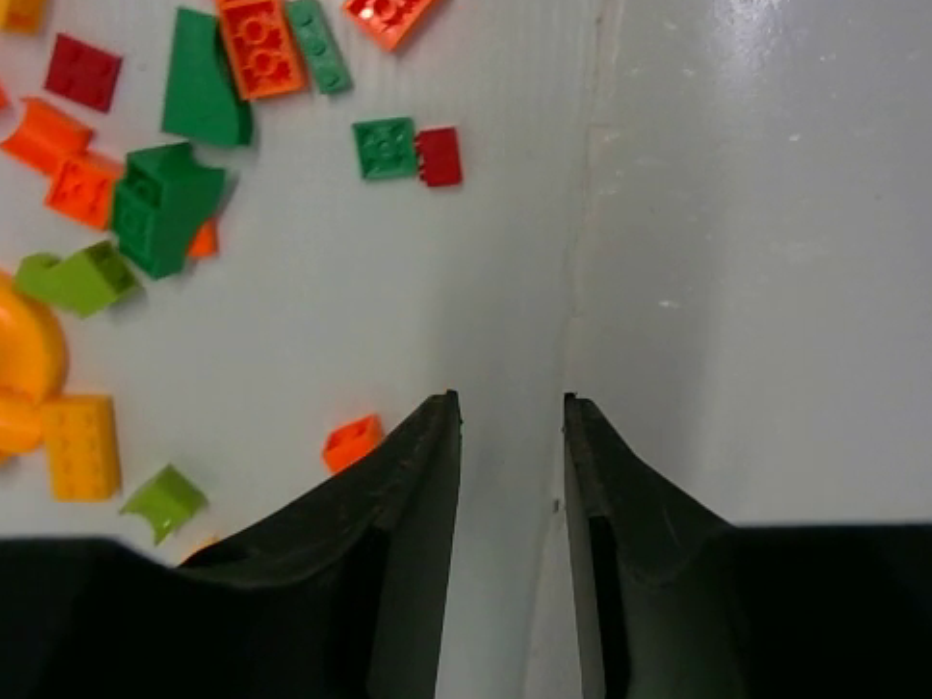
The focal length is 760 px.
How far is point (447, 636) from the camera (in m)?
0.261
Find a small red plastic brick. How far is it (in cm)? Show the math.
Location: (83, 72)
Edge pixels: (73, 98), (93, 46)
Apparent size = √((93 - 73)² + (98 - 46)²) = 56 px
Real size ≈ 1.5 cm
Distance = focal length × real size / apparent size = 760 × 1.5 / 56 = 20.4 cm
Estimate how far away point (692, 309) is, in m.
0.228
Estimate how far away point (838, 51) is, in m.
0.209
